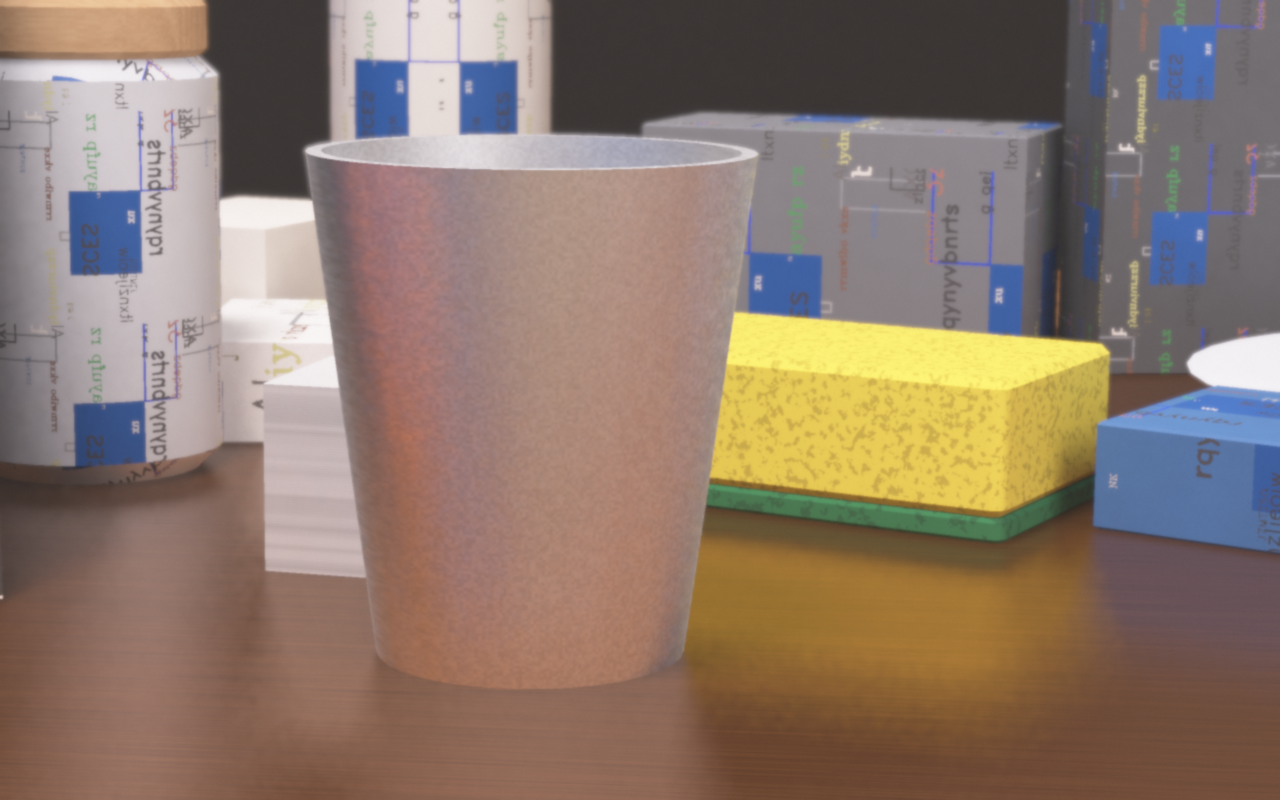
Prompt: Does the box at (897, 219) appear closer to the camera than the cup at (530, 390) in this picture?
Response: no

Prompt: Between the box at (897, 219) and the cup at (530, 390), what's the distance? Use inches. Round it.
Response: about 16 in

Prompt: What depth would a depth sensor at the camera report for the sponge at (906, 427)? Use inches. Round it.
Response: about 25 in

Prompt: Depth of pixel (407, 452) from the viewer? Use inches. Round it.
Response: about 20 in

Prompt: need distance pixel (318, 8) to pixel (1163, 400)
Use inches. Round it.
Response: about 147 in

Prompt: Does the gap between the lens and pixel (27, 170) exceed 15 in?
Response: yes

